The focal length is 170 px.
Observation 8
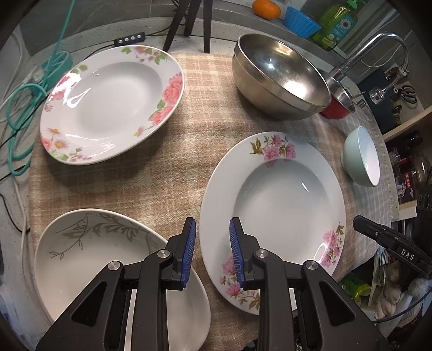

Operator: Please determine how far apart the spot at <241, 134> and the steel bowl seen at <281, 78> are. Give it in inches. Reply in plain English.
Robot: Straight line: 4.9 inches.
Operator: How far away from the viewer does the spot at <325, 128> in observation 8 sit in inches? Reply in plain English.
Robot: Looks like 9.7 inches.
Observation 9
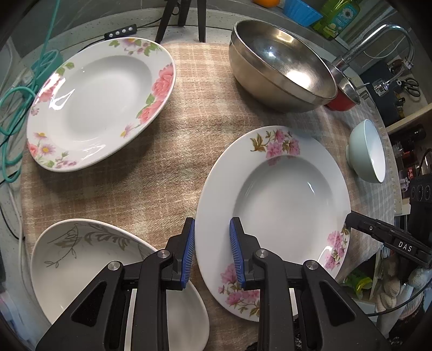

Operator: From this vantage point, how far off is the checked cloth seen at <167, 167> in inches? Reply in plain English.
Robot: 5.6 inches.
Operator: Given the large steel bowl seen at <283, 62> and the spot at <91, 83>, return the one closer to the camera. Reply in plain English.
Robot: The spot at <91, 83> is closer to the camera.
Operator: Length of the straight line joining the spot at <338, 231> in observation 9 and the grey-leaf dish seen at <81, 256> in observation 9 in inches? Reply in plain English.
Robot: 11.2 inches
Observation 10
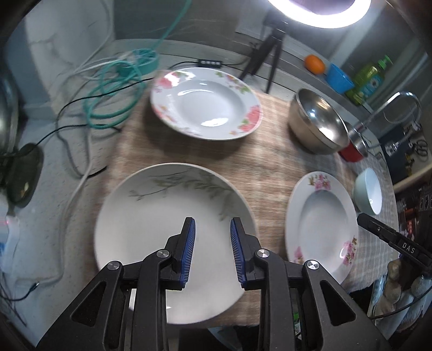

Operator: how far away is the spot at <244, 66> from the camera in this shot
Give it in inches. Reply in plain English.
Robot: The spot at <244, 66> sits about 15.6 inches away.
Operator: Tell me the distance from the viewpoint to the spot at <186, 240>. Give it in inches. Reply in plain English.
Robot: 3.6 inches, roughly.
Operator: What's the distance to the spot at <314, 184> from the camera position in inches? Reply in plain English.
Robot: The depth is 9.2 inches.
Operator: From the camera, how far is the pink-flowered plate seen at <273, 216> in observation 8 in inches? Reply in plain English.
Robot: It's 6.6 inches away.
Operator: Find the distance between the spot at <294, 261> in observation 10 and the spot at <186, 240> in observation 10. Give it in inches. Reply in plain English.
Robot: Around 6.3 inches, point to point.
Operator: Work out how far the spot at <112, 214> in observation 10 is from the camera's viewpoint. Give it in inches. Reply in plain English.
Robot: 6.2 inches, roughly.
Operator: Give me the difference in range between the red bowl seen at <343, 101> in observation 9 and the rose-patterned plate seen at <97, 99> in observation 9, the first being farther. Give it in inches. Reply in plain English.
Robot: Looks like 2.0 inches.
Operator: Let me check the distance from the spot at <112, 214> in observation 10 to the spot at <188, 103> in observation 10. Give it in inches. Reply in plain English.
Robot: Straight line: 8.2 inches.
